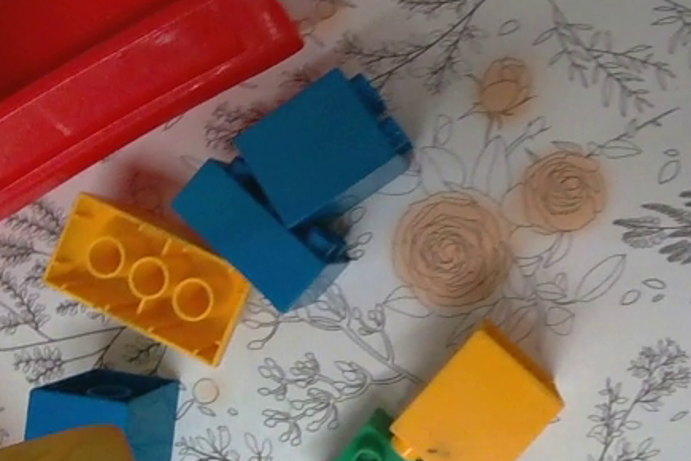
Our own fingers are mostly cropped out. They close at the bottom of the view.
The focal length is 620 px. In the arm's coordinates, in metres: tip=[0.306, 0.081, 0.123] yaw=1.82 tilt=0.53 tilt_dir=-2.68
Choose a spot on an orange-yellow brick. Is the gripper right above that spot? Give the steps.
Orange-yellow brick: pixel (490, 401)
Where the gripper would land: (473, 368)
Offset right in the image ≈ 0.004 m
Offset up in the image ≈ -0.009 m
Image right, in the arm's axes = (cos(yaw), sin(yaw)) = (cos(1.82), sin(1.82)) = (-0.247, 0.969)
Image up, in the arm's axes = (-sin(yaw), cos(yaw)) = (-0.969, -0.247)
Move = offset right · image right + offset up · image up = 0.004 · (-0.247, 0.969) + (-0.009) · (-0.969, -0.247) = (0.008, 0.006) m
New position = tip + move = (0.306, 0.081) + (0.008, 0.006) = (0.314, 0.087) m
Length of the move = √(0.008² + 0.006²) = 0.010 m
Lined up (within 0.02 m)? 0.010 < 0.02, so yes
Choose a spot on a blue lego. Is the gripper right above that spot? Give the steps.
Blue lego: pixel (134, 401)
Where the gripper would land: (473, 368)
Offset right in the image ≈ -0.103 m
Offset up in the image ≈ -0.011 m
Image right, in the arm's axes = (cos(yaw), sin(yaw)) = (cos(1.82), sin(1.82)) = (-0.247, 0.969)
Image up, in the arm's axes = (-sin(yaw), cos(yaw)) = (-0.969, -0.247)
Move = offset right · image right + offset up · image up = -0.103 · (-0.247, 0.969) + (-0.011) · (-0.969, -0.247) = (0.036, -0.097) m
New position = tip + move = (0.306, 0.081) + (0.036, -0.097) = (0.342, -0.016) m
Length of the move = √(0.036² + (-0.097)²) = 0.103 m
Lined up (within 0.02 m)? 0.103 ≥ 0.02, so no
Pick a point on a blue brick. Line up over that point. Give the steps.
Blue brick: pixel (328, 147)
Where the gripper would land: (473, 368)
Offset right in the image ≈ -0.040 m
Offset up in the image ≈ 0.063 m
Image right, in the arm's axes = (cos(yaw), sin(yaw)) = (cos(1.82), sin(1.82)) = (-0.247, 0.969)
Image up, in the arm's axes = (-sin(yaw), cos(yaw)) = (-0.969, -0.247)
Move = offset right · image right + offset up · image up = -0.040 · (-0.247, 0.969) + 0.063 · (-0.969, -0.247) = (-0.051, -0.054) m
New position = tip + move = (0.306, 0.081) + (-0.051, -0.054) = (0.255, 0.027) m
Length of the move = √((-0.051)² + (-0.054)²) = 0.074 m
Lined up already (within 0.02 m)? 0.074 ≥ 0.02, so no
